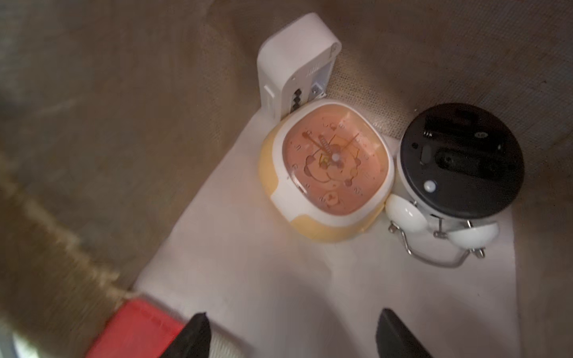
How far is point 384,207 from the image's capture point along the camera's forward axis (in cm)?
21.7

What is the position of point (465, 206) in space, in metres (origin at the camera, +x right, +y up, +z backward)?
(0.115, -0.017, -0.173)

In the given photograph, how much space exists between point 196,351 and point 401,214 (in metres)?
0.159

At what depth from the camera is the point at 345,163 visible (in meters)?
0.197

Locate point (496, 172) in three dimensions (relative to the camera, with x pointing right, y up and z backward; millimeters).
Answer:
(142, 4, -183)

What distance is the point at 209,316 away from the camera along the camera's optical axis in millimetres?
178

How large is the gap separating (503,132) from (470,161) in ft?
0.118

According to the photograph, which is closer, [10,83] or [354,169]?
[10,83]

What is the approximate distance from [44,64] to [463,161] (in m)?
0.220

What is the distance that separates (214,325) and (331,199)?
112mm

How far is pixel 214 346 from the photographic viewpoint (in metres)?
0.169

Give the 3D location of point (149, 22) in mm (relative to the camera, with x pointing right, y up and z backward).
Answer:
(-52, 55, -102)

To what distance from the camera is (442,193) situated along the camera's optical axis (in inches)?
6.96

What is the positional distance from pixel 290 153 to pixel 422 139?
3.73 inches

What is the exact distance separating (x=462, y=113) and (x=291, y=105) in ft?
0.410

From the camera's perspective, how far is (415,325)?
0.192 metres

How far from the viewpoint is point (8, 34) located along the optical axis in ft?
0.223

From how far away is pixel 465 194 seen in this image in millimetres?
177

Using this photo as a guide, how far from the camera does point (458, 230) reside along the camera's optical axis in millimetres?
187
